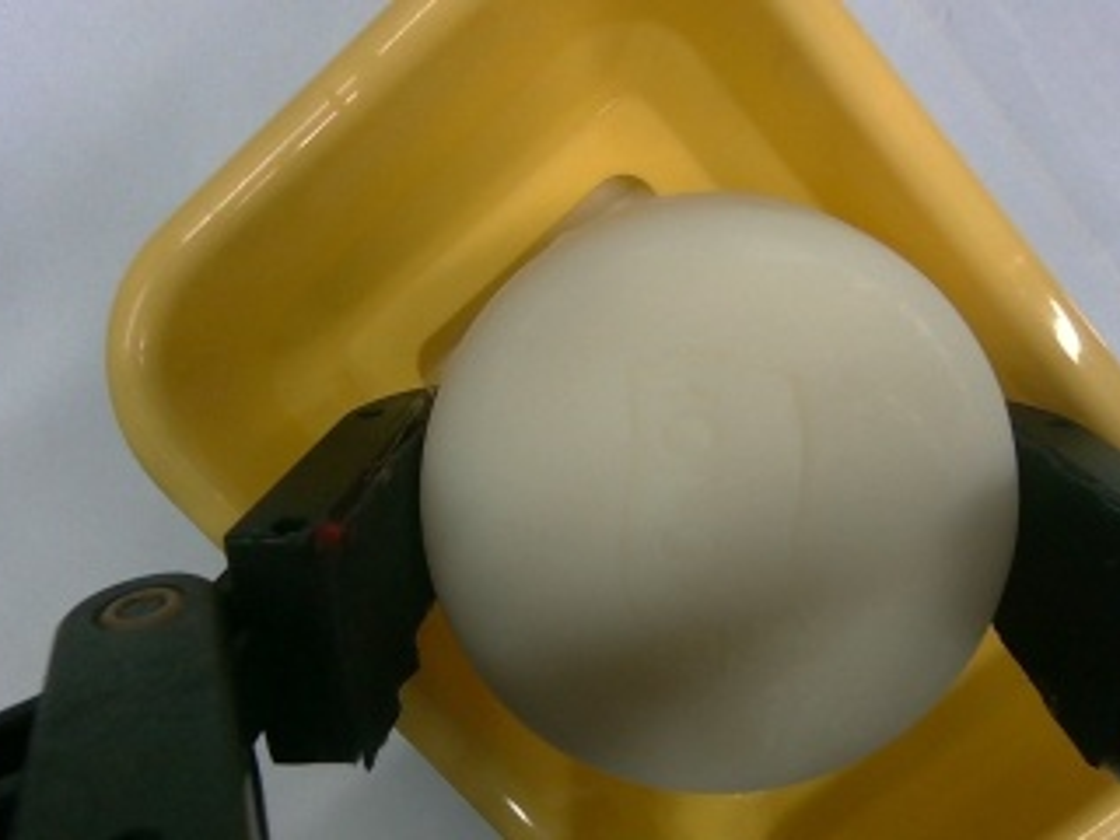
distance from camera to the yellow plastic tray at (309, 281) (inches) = 4.0
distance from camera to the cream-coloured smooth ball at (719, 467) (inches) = 2.7
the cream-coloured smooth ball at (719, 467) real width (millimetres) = 58
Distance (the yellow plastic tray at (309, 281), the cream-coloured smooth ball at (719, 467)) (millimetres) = 64
